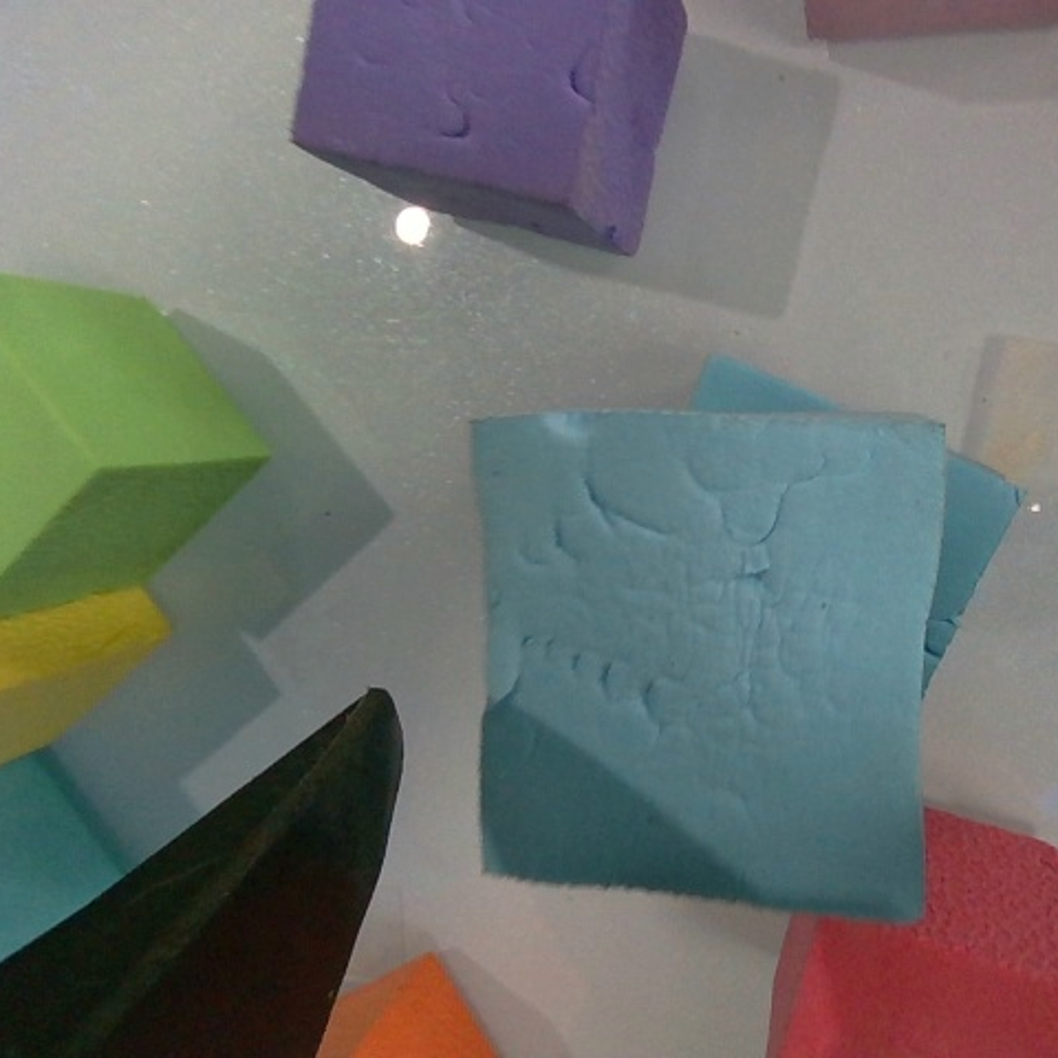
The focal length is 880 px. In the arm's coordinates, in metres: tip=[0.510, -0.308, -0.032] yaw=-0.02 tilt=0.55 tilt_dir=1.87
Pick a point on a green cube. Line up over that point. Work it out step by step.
Green cube: at (104, 441)
Spot straight below the gripper: (745, 717)
Error right in the picture: about -0.148 m
Error up in the picture: about 0.040 m
Picture right, in the arm's axes = (cos(yaw), sin(yaw)) = (cos(-0.02), sin(-0.02)) = (1.000, -0.020)
Picture up, in the arm's axes = (-sin(yaw), cos(yaw)) = (0.020, 1.000)
Move = error right * picture right + error up * picture up = -0.148 * (1.000, -0.020) + 0.040 * (0.020, 1.000) = (-0.147, 0.043) m
New position = tip + move = (0.510, -0.308) + (-0.147, 0.043) = (0.363, -0.265) m
Length of the move = sqrt((-0.147)^2 + 0.043^2) = 0.153 m
Lined up before the move (within 0.02 m)? 0.153 >= 0.02, so no
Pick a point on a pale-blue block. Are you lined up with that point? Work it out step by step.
Pale-blue block: at (713, 583)
Spot straight below the gripper: (745, 717)
Error right in the picture: about -0.004 m
Error up in the picture: about 0.017 m
Picture right, in the arm's axes = (cos(yaw), sin(yaw)) = (cos(-0.02), sin(-0.02)) = (1.000, -0.020)
Picture up, in the arm's axes = (-sin(yaw), cos(yaw)) = (0.020, 1.000)
Move = error right * picture right + error up * picture up = -0.004 * (1.000, -0.020) + 0.017 * (0.020, 1.000) = (-0.004, 0.017) m
New position = tip + move = (0.510, -0.308) + (-0.004, 0.017) = (0.506, -0.291) m
Length of the move = sqrt((-0.004)^2 + 0.017^2) = 0.017 m
Lined up (within 0.02 m)? 0.017 < 0.02, so yes
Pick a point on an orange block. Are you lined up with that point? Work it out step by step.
Orange block: at (413, 1012)
Spot straight below the gripper: (745, 717)
Error right in the picture: about -0.097 m
Error up in the picture: about -0.108 m
Picture right, in the arm's axes = (cos(yaw), sin(yaw)) = (cos(-0.02), sin(-0.02)) = (1.000, -0.020)
Picture up, in the arm's axes = (-sin(yaw), cos(yaw)) = (0.020, 1.000)
Move = error right * picture right + error up * picture up = -0.097 * (1.000, -0.020) + (-0.108) * (0.020, 1.000) = (-0.099, -0.106) m
New position = tip + move = (0.510, -0.308) + (-0.099, -0.106) = (0.411, -0.414) m
Length of the move = sqrt((-0.099)^2 + (-0.106)^2) = 0.145 m
Lined up (within 0.02 m)? 0.145 >= 0.02, so no
